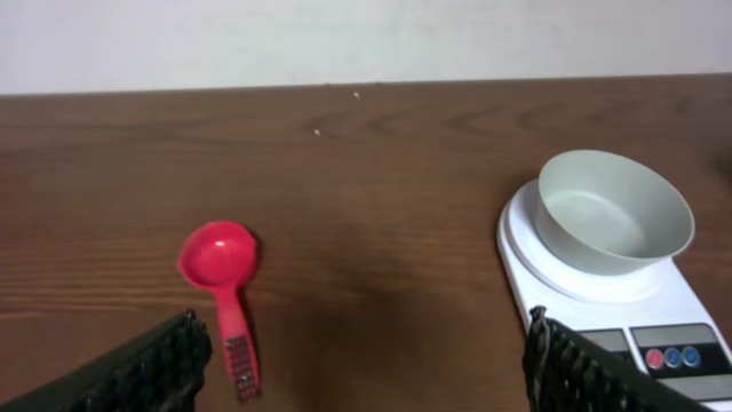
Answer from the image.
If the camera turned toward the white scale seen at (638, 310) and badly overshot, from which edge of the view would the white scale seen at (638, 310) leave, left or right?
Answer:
left
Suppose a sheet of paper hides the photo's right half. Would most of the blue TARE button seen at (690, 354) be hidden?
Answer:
yes
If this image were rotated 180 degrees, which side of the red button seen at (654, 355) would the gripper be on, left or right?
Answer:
right
